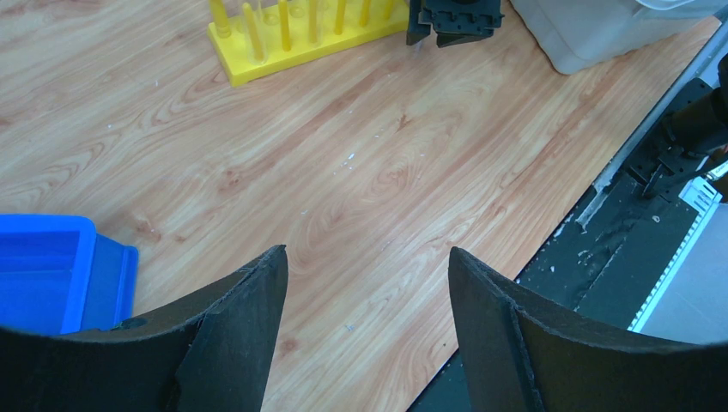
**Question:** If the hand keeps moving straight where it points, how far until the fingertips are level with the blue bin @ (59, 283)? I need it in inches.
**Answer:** 2.7in

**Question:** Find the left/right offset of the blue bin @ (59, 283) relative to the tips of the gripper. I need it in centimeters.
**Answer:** 26.8cm to the left

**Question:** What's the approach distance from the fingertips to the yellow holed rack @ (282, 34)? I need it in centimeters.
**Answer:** 30.4cm

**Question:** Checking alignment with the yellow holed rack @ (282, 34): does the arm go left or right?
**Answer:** left

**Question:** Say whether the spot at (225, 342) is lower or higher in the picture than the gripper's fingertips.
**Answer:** lower

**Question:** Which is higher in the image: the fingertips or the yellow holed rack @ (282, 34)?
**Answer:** the yellow holed rack @ (282, 34)

